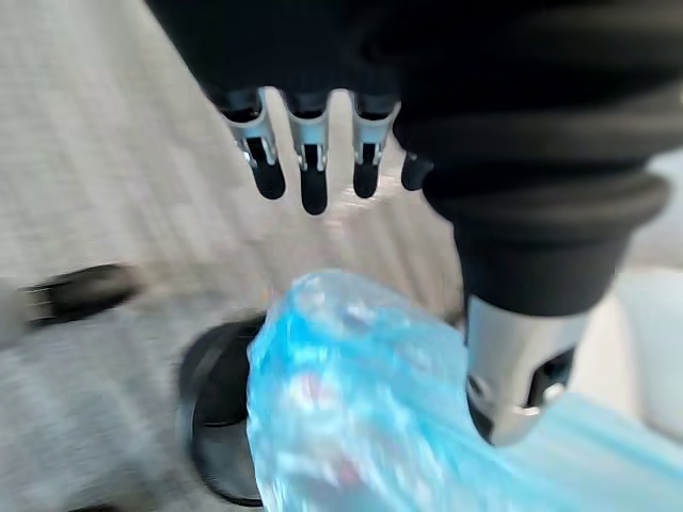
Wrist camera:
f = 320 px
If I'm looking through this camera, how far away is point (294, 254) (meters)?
Looks like 0.693 m.

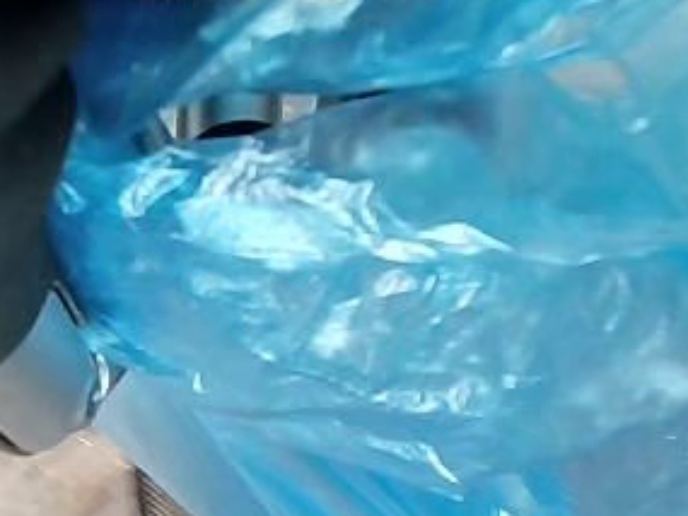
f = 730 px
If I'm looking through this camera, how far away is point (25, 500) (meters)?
Looks like 0.621 m.

